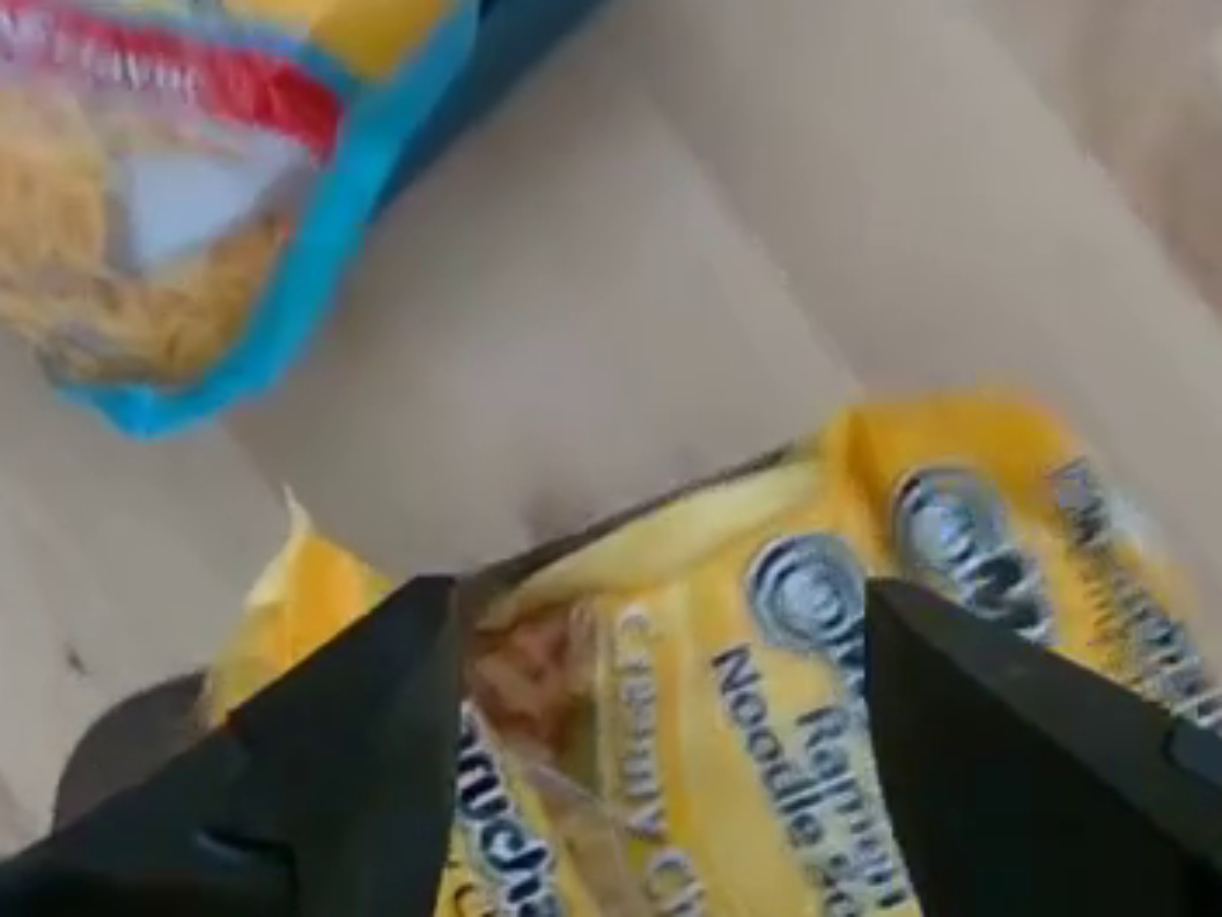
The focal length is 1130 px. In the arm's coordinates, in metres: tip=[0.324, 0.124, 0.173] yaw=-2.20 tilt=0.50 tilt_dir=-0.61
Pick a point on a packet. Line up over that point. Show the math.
Packet: at (67, 43)
Going straight down, the gripper lands at: (641, 612)
Offset right in the image ≈ -0.097 m
Offset up in the image ≈ 0.095 m
Image right, in the arm's axes = (cos(yaw), sin(yaw)) = (cos(-2.20), sin(-2.20)) = (-0.589, -0.808)
Image up, in the arm's axes = (-sin(yaw), cos(yaw)) = (0.808, -0.589)
Move = offset right * image right + offset up * image up = -0.097 * (-0.589, -0.808) + 0.095 * (0.808, -0.589) = (0.134, 0.022) m
Goal = tip + move = (0.324, 0.124) + (0.134, 0.022) = (0.458, 0.146) m
Length of the move = sqrt(0.134^2 + 0.022^2) = 0.136 m
Lined up already (within 0.02 m)? 0.136 >= 0.02, so no
